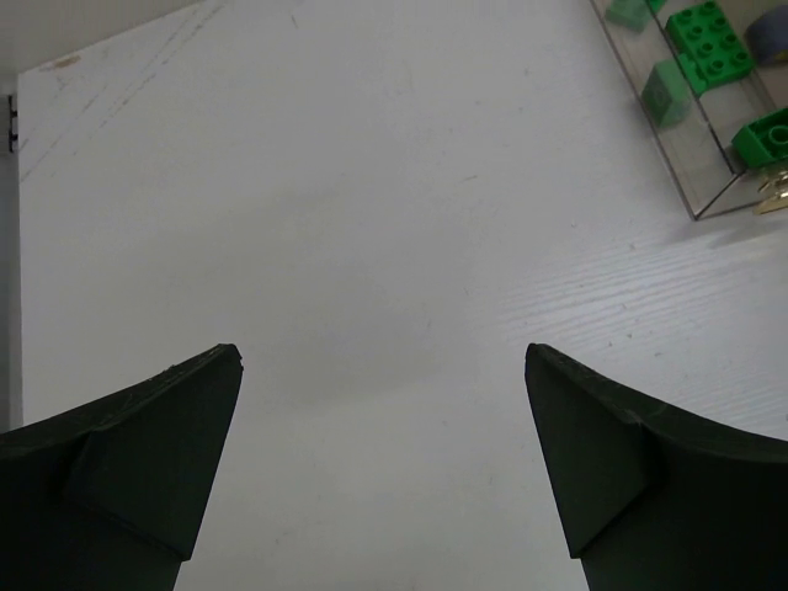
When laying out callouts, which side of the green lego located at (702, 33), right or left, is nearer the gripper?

left

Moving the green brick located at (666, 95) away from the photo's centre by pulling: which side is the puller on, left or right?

right

